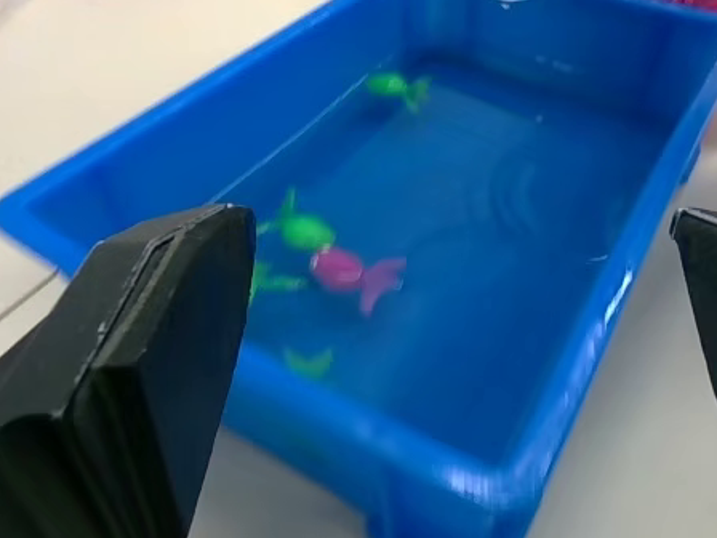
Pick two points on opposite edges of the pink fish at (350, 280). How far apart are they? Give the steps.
True size ~ 3.5 cm
Opposite edges: (312, 274), (397, 288)
Size in pixels = sqrt((397 - 312)**2 + (288 - 274)**2) = 86 px
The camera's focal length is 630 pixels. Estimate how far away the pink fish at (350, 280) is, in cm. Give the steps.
Depth = focal length * true size / size in pixels = 630 * 3.5 / 86 = 25.6 cm
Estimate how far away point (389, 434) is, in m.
0.157
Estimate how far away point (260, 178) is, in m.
0.310
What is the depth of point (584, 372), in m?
0.172
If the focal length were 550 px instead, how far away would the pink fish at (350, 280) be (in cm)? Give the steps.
Depth = focal length * true size / size in pixels = 550 * 3.5 / 86 = 22.4 cm
